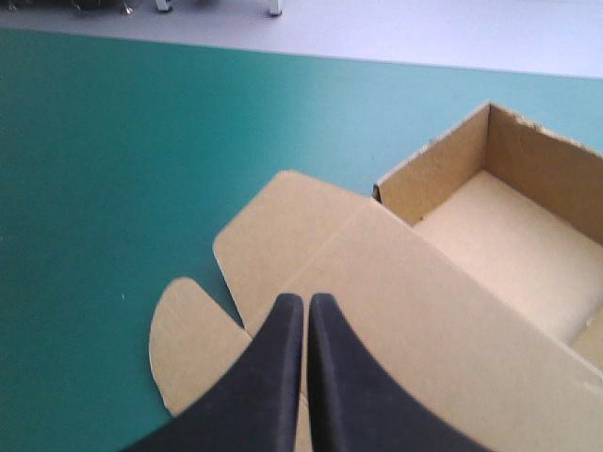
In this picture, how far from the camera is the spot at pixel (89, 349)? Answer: 18.9 inches
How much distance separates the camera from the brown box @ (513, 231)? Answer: 20.2 inches
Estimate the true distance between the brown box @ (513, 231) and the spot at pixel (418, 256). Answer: 7.6 inches
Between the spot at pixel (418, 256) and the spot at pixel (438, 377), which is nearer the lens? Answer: the spot at pixel (438, 377)
